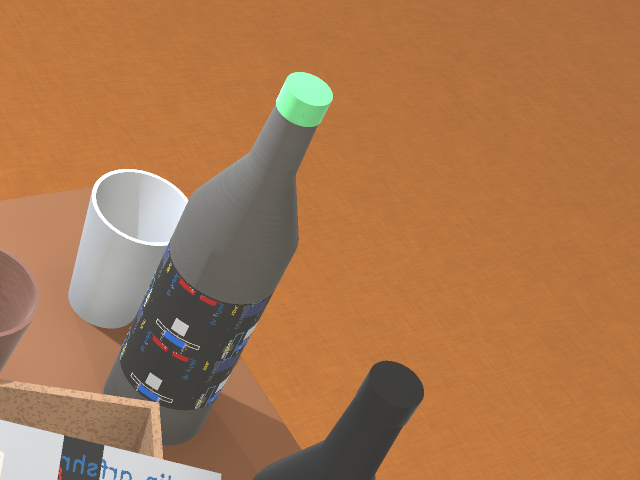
the bottle @ 220,270 camera depth - 3.2 ft
depth reading for the cup @ 119,257 - 3.6 ft
depth of the surface at 366,41 - 9.1 ft
range the cup @ 119,257 to the bottle @ 220,270 - 0.4 ft
the surface at 541,314 z-depth - 7.9 ft
